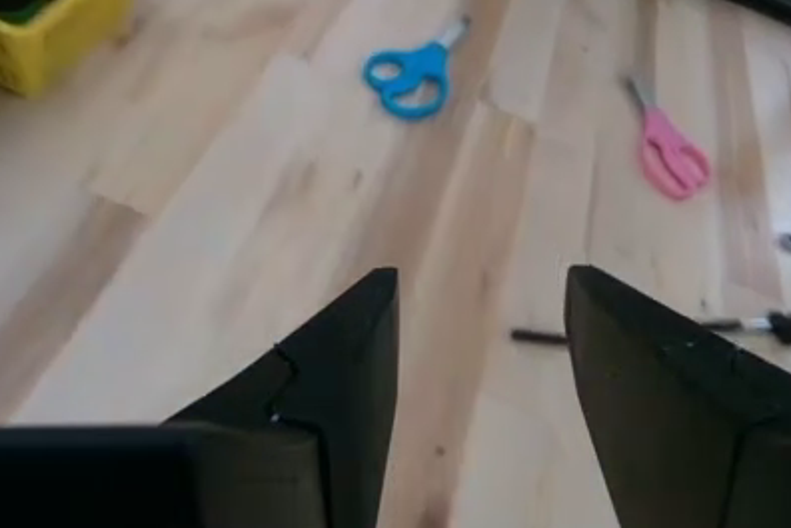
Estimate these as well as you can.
Toward the pink scissors, the yellow basket located at 22,57 must move in the image in this vertical direction: down.
With the camera unmoved, the horizontal direction the yellow basket located at 22,57 must move in to be centred is right.
To place the yellow basket located at 22,57 at the pink scissors, the robot would have to move it horizontally to the right in the image.
the depth move for the yellow basket located at 22,57 to reach the pink scissors, relative to the camera, is farther
